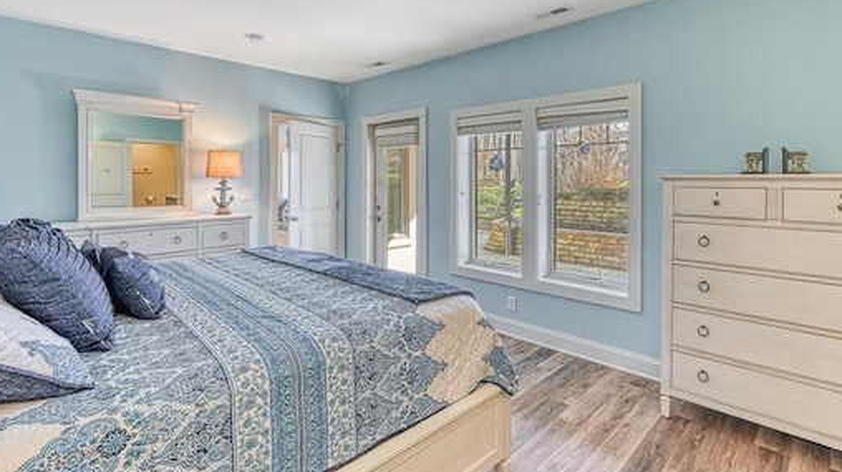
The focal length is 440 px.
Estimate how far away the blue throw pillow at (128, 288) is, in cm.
162.2
